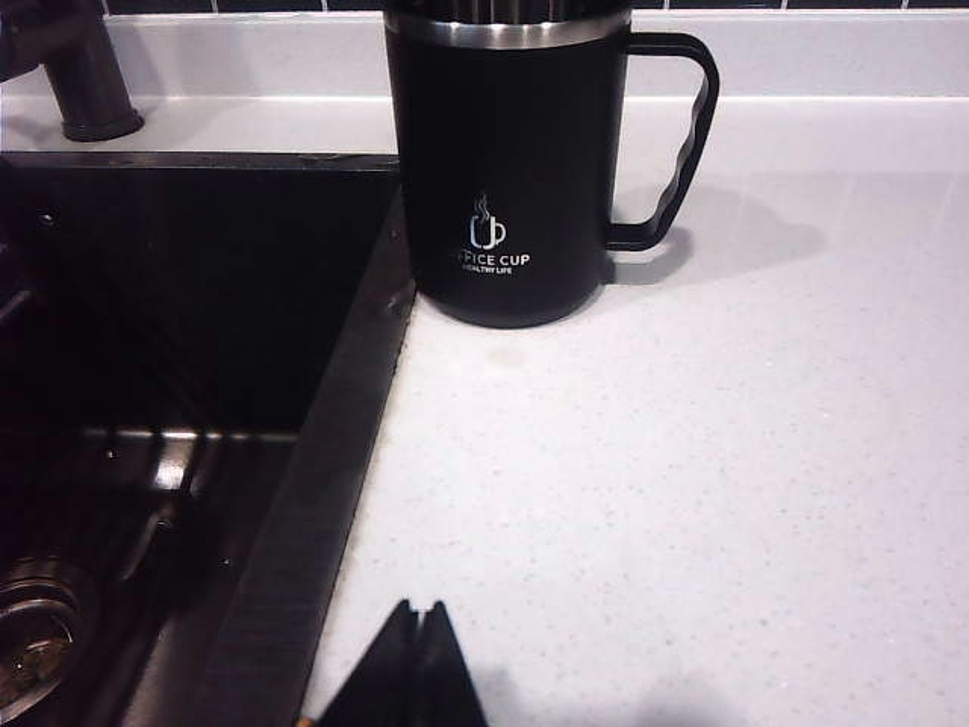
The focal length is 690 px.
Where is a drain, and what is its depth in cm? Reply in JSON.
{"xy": [49, 602], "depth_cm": 42.0}
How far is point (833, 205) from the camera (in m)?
0.354
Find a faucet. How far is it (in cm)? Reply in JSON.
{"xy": [58, 34], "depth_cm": 39.2}
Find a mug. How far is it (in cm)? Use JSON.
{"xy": [506, 106], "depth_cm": 21.8}
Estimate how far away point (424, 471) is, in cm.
21.4
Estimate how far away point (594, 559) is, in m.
0.188
